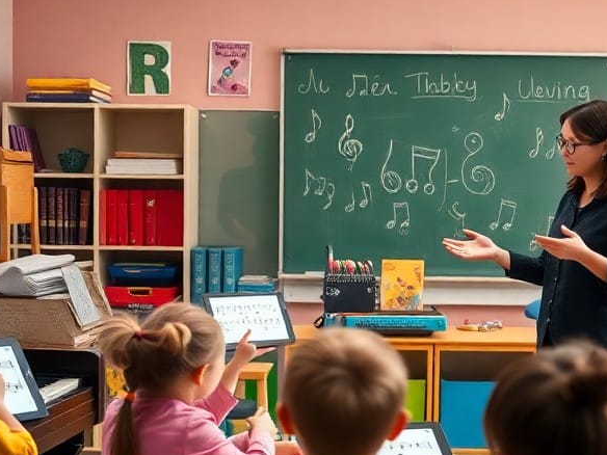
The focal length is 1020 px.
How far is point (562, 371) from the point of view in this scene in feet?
3.72

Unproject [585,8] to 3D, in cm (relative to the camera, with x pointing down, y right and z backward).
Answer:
(-112, 145, -520)

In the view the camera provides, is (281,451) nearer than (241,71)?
Yes

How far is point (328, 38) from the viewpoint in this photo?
5.29m

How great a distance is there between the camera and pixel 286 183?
5290 millimetres

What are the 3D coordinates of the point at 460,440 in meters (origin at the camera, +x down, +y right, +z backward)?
(0.89, 0.66, -4.16)

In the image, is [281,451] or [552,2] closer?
[281,451]

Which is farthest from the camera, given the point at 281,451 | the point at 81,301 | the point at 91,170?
the point at 91,170

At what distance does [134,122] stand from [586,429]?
175 inches

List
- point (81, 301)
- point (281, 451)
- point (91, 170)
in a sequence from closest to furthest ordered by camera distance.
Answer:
point (281, 451), point (81, 301), point (91, 170)

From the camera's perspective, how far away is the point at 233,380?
2.01 meters

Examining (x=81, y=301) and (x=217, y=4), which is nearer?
(x=81, y=301)

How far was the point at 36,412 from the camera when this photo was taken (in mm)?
2173

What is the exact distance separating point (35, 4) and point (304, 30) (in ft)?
4.57

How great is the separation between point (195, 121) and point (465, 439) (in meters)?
2.17

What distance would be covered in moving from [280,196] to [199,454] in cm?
359

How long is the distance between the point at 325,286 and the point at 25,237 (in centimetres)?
181

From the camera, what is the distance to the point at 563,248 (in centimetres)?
263

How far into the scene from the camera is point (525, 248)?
205 inches

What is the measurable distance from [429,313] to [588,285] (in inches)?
47.7

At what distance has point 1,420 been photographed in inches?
71.1

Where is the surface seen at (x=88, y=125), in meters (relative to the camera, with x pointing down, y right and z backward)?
(-0.52, -1.09, -5.28)

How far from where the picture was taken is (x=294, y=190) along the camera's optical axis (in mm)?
5290
